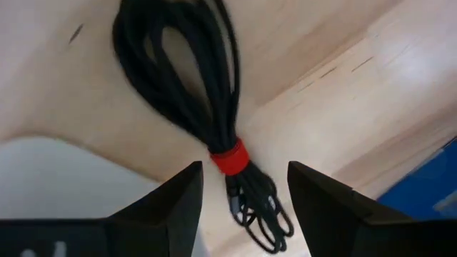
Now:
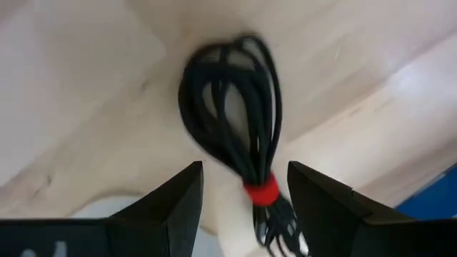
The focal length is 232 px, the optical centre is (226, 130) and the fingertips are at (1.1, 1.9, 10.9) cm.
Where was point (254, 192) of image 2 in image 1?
[221, 161]
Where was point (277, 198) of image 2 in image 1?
[244, 166]
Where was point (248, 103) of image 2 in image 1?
[193, 46]
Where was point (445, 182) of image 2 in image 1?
[443, 158]
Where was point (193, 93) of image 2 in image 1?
[130, 42]
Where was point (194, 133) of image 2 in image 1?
[140, 90]
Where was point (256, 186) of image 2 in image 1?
[222, 153]
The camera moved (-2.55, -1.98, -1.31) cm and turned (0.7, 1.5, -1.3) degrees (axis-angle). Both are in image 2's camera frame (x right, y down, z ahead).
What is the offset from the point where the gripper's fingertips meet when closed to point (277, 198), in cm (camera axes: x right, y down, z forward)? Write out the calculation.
Same point in image 1: (244, 166)
Lens distortion: small
Corrected for the turn = (244, 166) rotated by (-0.7, -1.5, 1.3) degrees = (237, 169)
Shift in x = 237 - 277 = -40 px
Pixels from centre = 237 - 226 = 11 px
Depth = (focal length * move right - pixels from centre * move ahead) / shift = (232 * (-2.55) - 11 * (-1.31)) / (-40) = (-591.6 - (-14.41)) / (-40) = -577.19 / (-40) = 14.4 cm
Right of the camera = (x - centre x) * depth / focal length = (277 - 226) * 14.4 / 232 = 3.2 cm
Down from the camera = (y - centre y) * depth / focal length = (198 - 130) * 14.4 / 232 = 4.2 cm
Offset = (right, down, depth) - fingertips = (3.2, 4.2, 14.4) - (1.1, 1.9, 10.9) = (2.1, 2.3, 3.5) cm
Would the fingertips close on that exact spot? no
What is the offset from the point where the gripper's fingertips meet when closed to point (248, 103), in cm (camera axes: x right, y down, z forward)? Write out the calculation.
Same point in image 1: (193, 46)
Lens distortion: small
Corrected for the turn = (193, 46) rotated by (-0.7, -1.5, 1.3) degrees = (189, 48)
Shift in x = 189 - 248 = -59 px
Pixels from centre = 189 - 226 = -37 px
Depth = (focal length * move right - pixels from centre * move ahead) / shift = (232 * (-2.55) - (-37) * (-1.31)) / (-59) = (-591.6 - 48.47) / (-59) = -640.07 / (-59) = 10.8 cm
Right of the camera = (x - centre x) * depth / focal length = (248 - 226) * 10.8 / 232 = 1.0 cm
Down from the camera = (y - centre y) * depth / focal length = (103 - 130) * 10.8 / 232 = -1.3 cm
Offset = (right, down, depth) - fingertips = (1.0, -1.3, 10.8) - (1.1, 1.9, 10.9) = (-0.1, -3.2, -0.1) cm
Would the fingertips close on that exact spot? no
